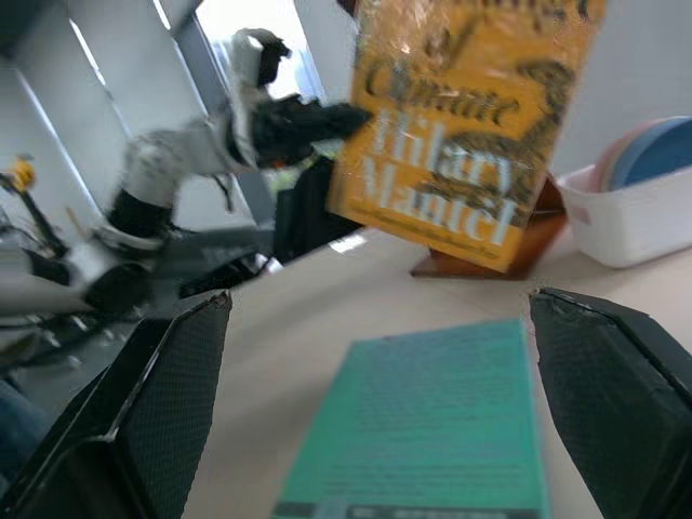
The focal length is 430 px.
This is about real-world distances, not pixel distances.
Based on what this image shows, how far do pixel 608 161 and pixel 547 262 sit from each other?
0.115m

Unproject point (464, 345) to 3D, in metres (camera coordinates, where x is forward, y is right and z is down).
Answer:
(0.332, 0.098, 0.067)

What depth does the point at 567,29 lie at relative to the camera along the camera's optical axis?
0.267 meters

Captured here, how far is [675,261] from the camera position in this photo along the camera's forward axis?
37.5cm

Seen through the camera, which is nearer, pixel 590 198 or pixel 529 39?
pixel 529 39

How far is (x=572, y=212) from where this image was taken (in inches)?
16.50

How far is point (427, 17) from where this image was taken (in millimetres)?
302

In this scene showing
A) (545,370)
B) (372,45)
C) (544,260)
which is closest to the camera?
(545,370)

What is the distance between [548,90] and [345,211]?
17.3 centimetres

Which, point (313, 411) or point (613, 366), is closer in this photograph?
point (613, 366)

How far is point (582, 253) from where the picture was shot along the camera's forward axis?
0.442 meters

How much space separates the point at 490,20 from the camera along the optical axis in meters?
0.285

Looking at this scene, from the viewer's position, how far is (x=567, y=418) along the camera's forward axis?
3.27 inches

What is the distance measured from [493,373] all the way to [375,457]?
9.9cm

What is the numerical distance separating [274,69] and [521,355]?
31.9 centimetres

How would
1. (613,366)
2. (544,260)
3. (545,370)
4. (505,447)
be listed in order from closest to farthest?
1. (613,366)
2. (545,370)
3. (505,447)
4. (544,260)

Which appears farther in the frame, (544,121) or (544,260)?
(544,260)

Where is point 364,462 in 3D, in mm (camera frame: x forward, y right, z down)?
(271, 16, 130)

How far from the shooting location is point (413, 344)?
360 millimetres

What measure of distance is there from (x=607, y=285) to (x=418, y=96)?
0.790ft

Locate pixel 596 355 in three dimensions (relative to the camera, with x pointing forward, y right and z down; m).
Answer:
(0.073, 0.045, 0.017)

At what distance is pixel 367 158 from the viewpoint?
34.4 cm

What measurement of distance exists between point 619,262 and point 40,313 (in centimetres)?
54.6
